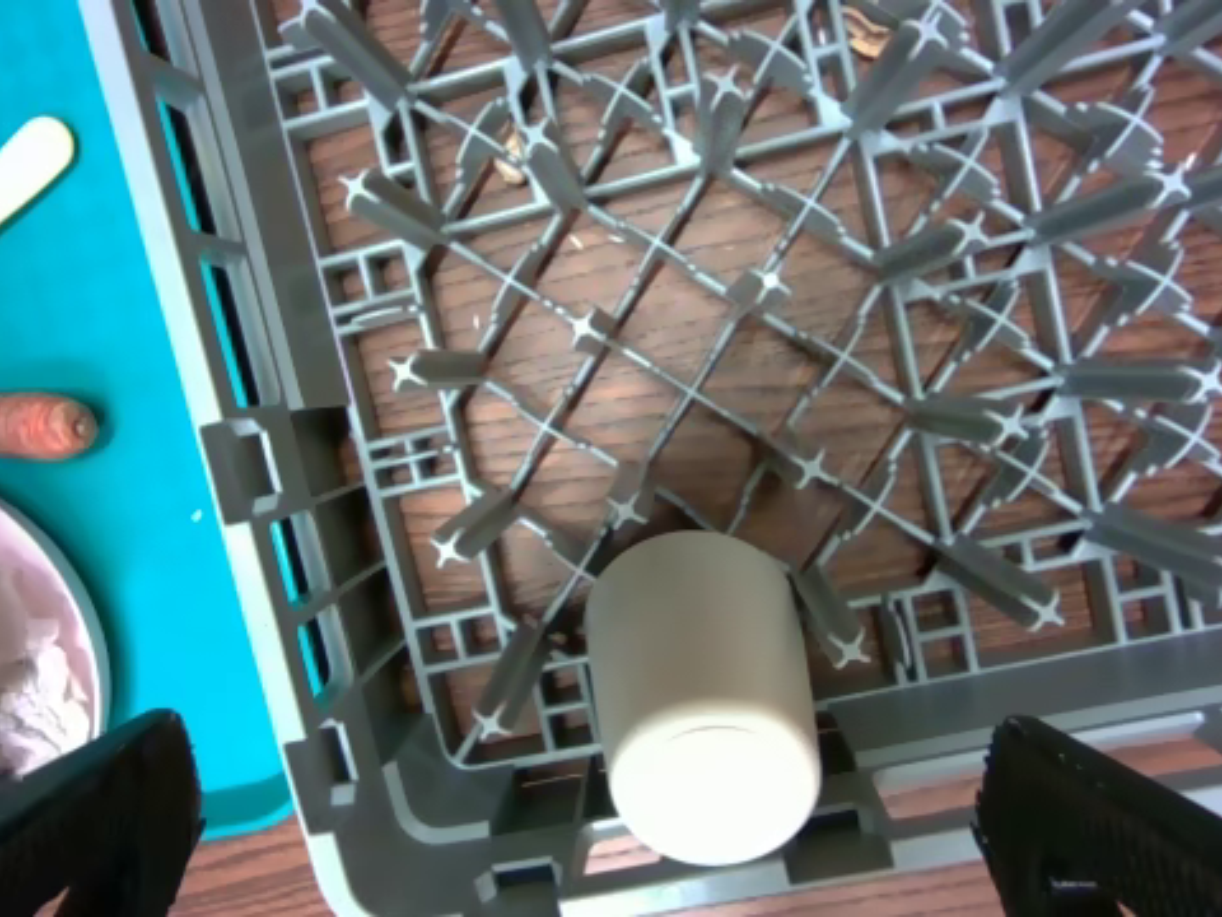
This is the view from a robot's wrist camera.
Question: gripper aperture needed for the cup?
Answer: 6.4cm

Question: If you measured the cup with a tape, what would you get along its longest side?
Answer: 10.2cm

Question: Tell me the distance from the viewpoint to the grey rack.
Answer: 30.6cm

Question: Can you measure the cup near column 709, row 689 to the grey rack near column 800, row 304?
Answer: 15.3cm

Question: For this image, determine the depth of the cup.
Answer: 22.1cm

